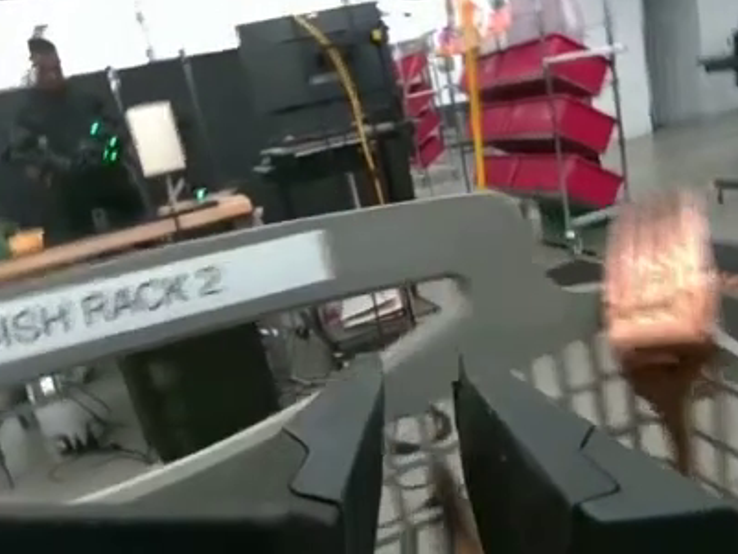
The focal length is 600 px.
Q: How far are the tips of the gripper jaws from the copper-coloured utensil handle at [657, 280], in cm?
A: 8.6
